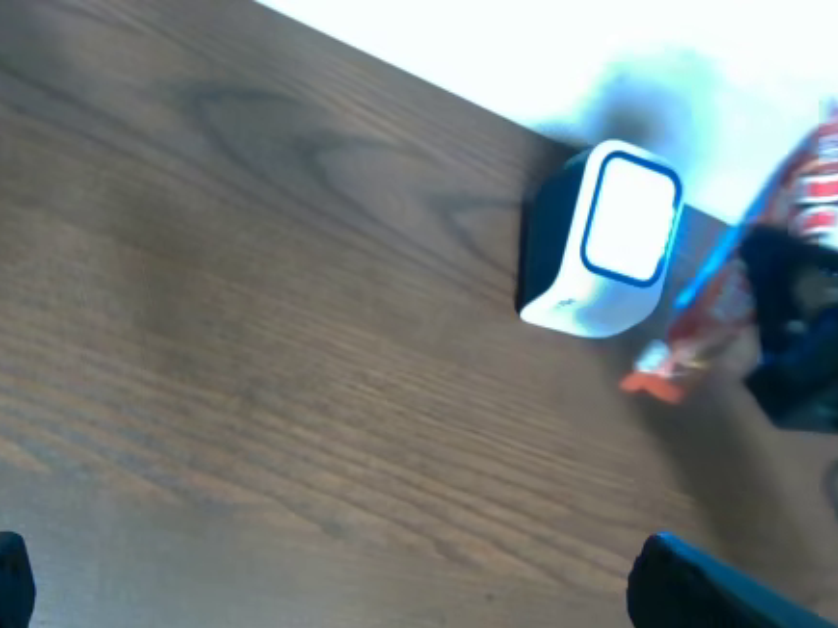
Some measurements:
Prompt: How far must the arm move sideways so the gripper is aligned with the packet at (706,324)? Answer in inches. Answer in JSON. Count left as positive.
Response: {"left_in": -8.3}

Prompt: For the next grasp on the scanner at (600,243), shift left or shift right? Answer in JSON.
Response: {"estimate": "right"}

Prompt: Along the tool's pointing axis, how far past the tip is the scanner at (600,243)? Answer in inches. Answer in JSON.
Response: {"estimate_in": 13.7}

